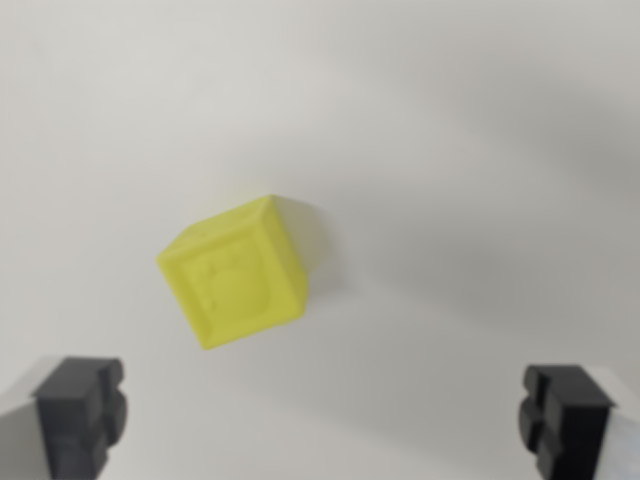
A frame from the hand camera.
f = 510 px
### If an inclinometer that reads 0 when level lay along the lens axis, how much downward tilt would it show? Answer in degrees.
74

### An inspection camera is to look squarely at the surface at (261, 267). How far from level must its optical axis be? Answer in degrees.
87

